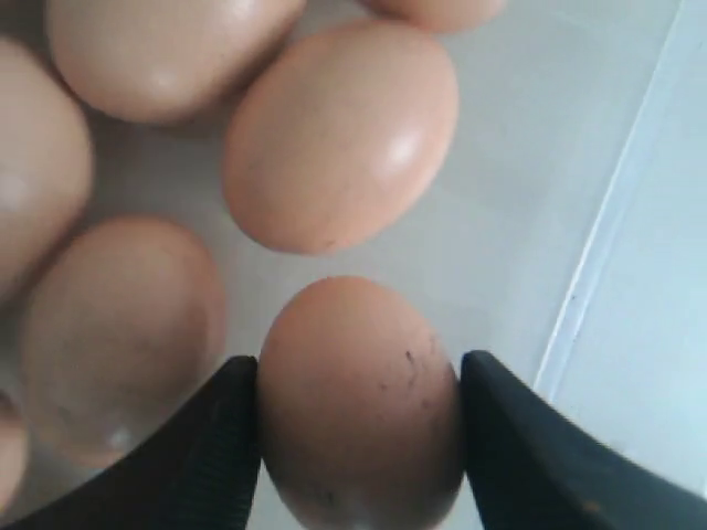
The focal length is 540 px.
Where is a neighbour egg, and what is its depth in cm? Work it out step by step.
Location: (340, 139)
Opposite edges: (271, 66), (410, 205)
Size in pixels = sqrt((410 - 271)**2 + (205 - 66)**2) = 197 px
True size ~ 4.4 cm
Distance = focal length * true size / size in pixels = 540 * 4.4 / 197 = 12.1 cm
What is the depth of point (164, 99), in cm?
11.6
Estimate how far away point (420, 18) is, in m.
0.130
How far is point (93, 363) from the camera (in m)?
0.113
